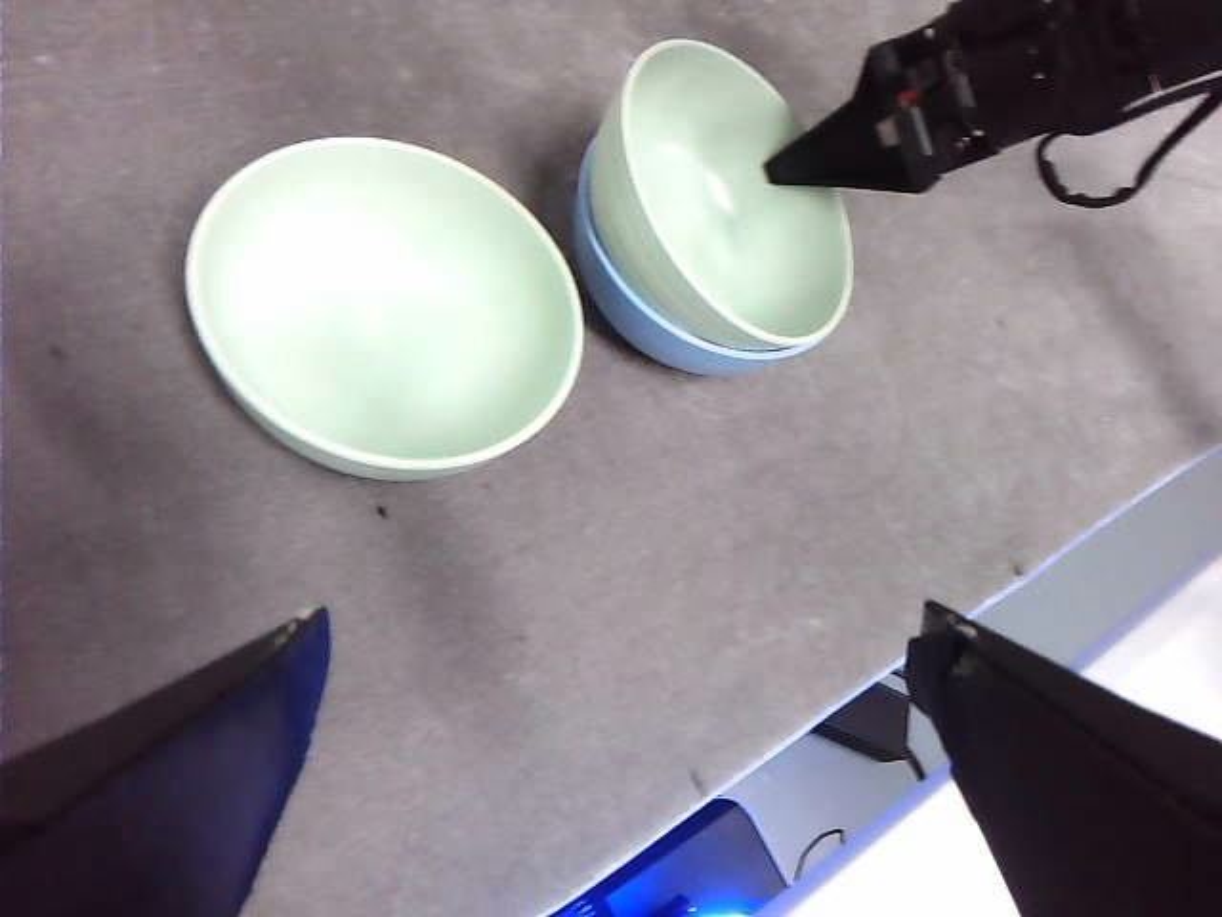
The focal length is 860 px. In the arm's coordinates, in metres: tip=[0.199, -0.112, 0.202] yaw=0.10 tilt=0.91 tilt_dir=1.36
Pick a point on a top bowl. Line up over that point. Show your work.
Top bowl: pixel (388, 310)
Where the gripper would land: (418, 798)
Error right in the picture ≈ -0.034 m
Error up in the picture ≈ 0.187 m
Picture right, in the arm's axes = (cos(yaw), sin(yaw)) = (cos(0.10), sin(0.10)) = (0.995, 0.100)
Picture up, in the arm's axes = (-sin(yaw), cos(yaw)) = (-0.100, 0.995)
Move = error right × picture right + error up × picture up = -0.034 × (0.995, 0.100) + 0.187 × (-0.100, 0.995) = (-0.053, 0.183) m
Goal = tip + move = (0.199, -0.112) + (-0.053, 0.183) = (0.146, 0.071) m
Distance to move = √((-0.053)² + 0.183²) = 0.191 m
Lined up before moving (within 0.02 m)? 0.191 ≥ 0.02, so no
